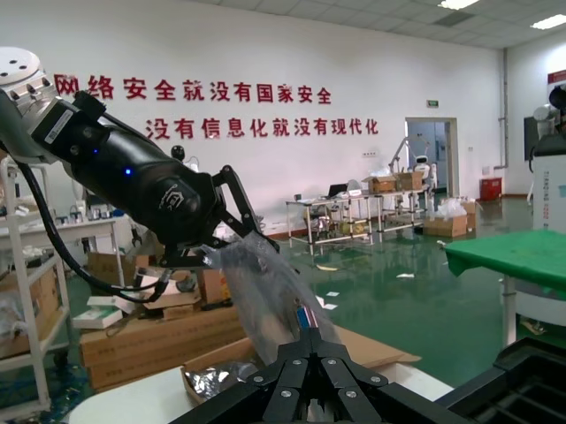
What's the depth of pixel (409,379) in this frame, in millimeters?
660 mm
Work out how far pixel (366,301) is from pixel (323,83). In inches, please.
153.1 in
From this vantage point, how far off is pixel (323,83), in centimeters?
559.8 cm
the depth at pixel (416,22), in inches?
222.2 in
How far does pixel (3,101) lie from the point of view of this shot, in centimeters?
29.4 cm
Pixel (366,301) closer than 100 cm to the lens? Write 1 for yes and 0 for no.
0
